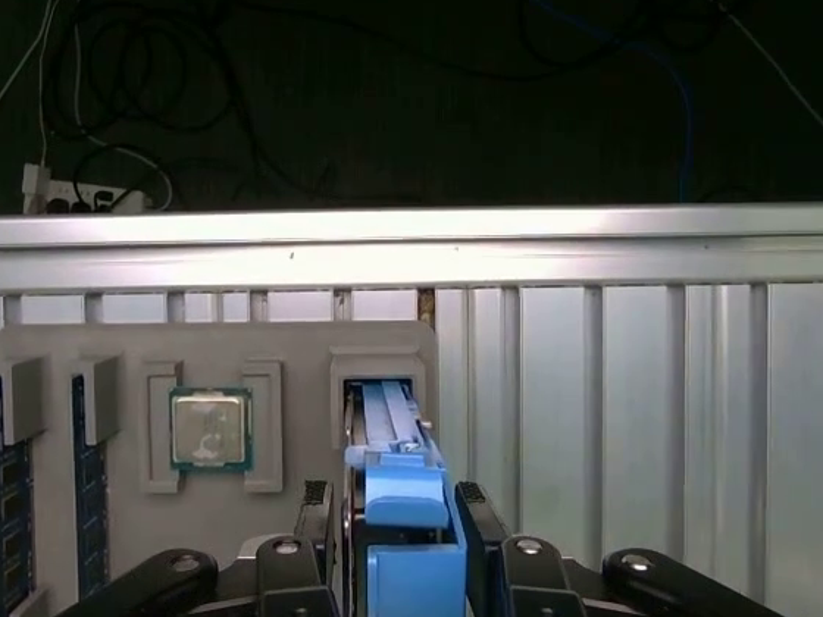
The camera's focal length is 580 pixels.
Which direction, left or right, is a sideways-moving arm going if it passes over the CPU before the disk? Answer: right
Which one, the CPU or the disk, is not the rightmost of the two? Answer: the CPU
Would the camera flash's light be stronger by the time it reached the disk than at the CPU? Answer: yes
